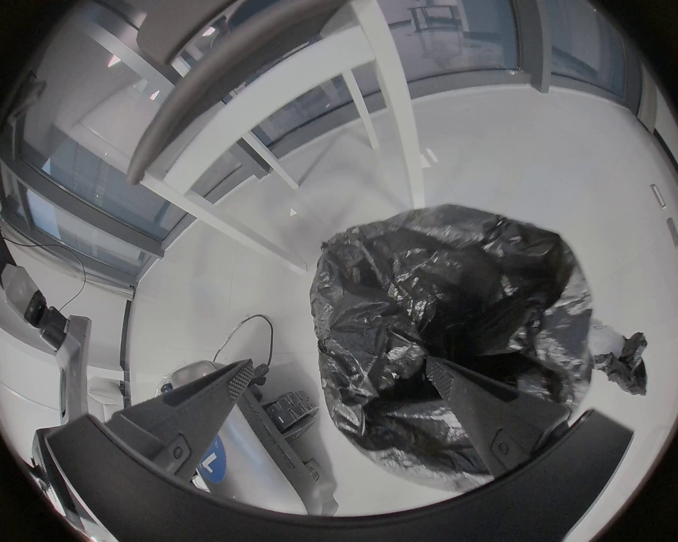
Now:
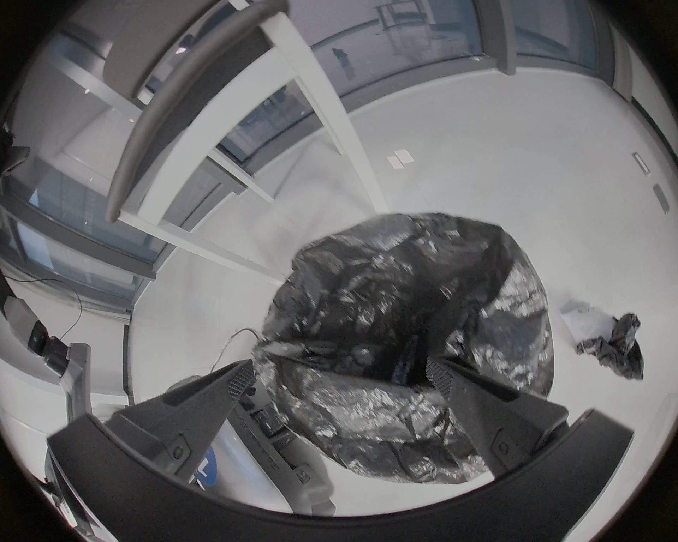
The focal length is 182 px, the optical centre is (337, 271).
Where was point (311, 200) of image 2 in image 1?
[339, 190]
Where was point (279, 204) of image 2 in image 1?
[304, 191]
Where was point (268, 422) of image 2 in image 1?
[281, 415]
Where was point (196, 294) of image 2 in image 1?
[206, 276]
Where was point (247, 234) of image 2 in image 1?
[267, 219]
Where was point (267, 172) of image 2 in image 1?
[292, 158]
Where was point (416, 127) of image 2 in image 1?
[451, 130]
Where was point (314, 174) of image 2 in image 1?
[343, 164]
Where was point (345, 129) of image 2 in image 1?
[407, 117]
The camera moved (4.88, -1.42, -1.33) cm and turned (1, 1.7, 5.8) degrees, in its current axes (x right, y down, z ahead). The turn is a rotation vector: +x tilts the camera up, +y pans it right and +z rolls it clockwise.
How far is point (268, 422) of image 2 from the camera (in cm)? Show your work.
In image 1: (281, 415)
Lens distortion: too large to triangulate
Estimated depth ~ 28.0 cm
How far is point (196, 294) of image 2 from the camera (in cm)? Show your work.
In image 1: (206, 276)
Lens distortion: too large to triangulate
Estimated depth ~ 74.8 cm
